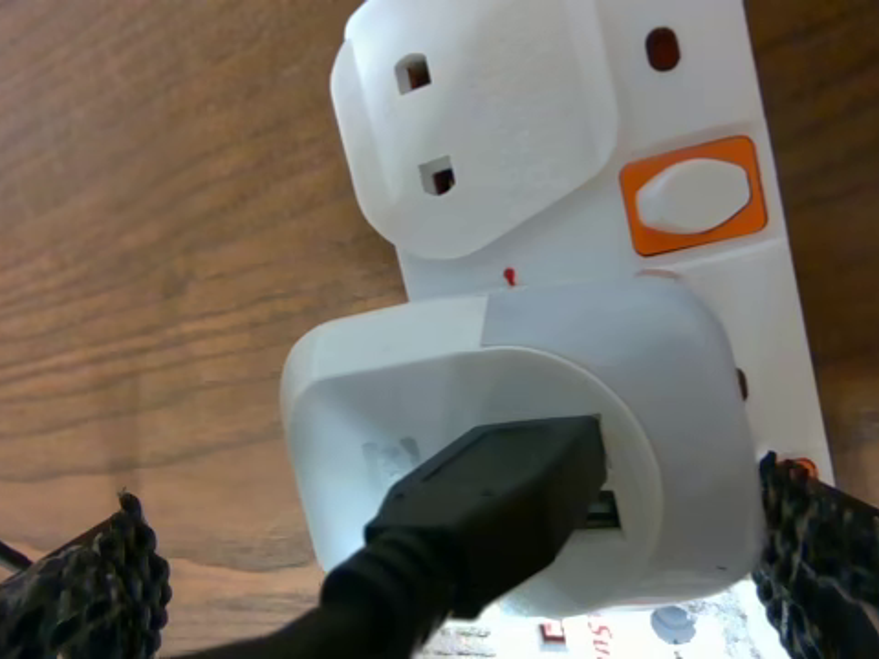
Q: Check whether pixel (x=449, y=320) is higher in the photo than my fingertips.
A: yes
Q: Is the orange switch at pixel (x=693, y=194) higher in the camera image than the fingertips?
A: yes
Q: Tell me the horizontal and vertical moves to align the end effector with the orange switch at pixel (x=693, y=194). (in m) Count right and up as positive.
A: (+0.041, +0.051)
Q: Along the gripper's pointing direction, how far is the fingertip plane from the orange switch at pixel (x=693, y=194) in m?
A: 0.022
